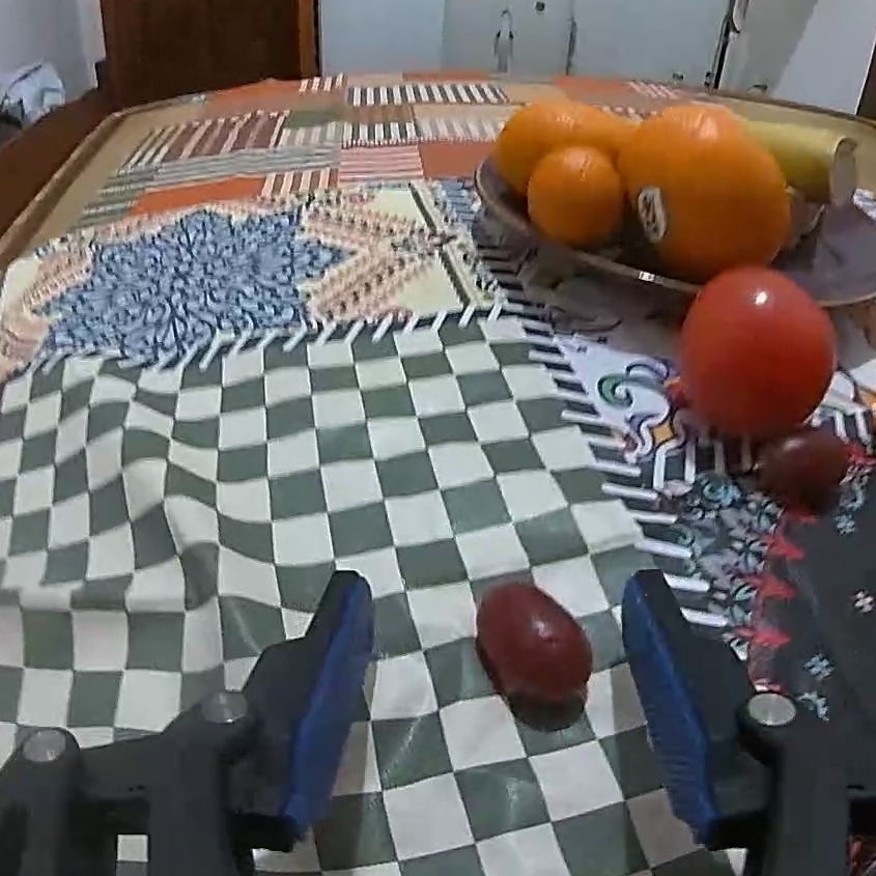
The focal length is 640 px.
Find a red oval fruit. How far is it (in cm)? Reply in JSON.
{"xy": [534, 650], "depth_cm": 11.7}
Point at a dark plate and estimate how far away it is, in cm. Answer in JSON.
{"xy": [840, 269], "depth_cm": 24.8}
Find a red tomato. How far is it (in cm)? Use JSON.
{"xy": [758, 347], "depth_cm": 15.7}
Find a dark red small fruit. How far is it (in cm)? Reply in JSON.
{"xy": [803, 468], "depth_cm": 15.9}
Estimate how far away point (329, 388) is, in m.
0.192
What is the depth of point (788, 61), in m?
1.752
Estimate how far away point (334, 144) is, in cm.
84.9
